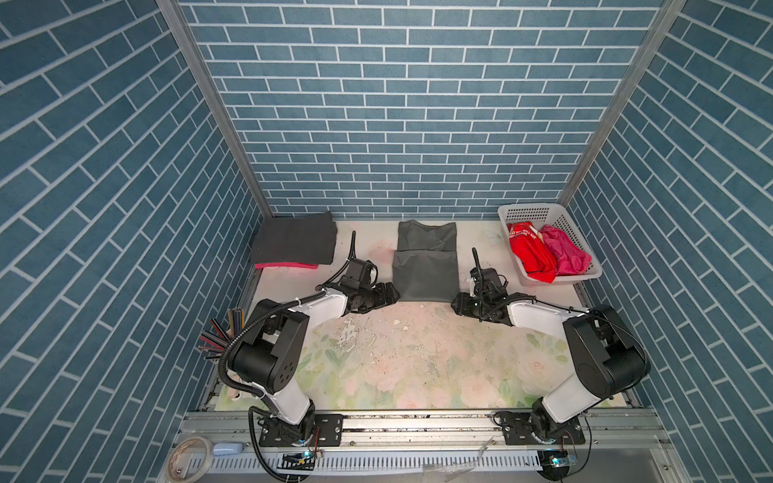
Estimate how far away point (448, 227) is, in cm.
118.8
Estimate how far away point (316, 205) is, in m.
1.221
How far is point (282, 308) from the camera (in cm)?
51.9
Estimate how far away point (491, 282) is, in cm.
75.3
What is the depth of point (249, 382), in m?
0.478
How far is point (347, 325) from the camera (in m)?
0.940
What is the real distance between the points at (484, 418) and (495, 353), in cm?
17.8
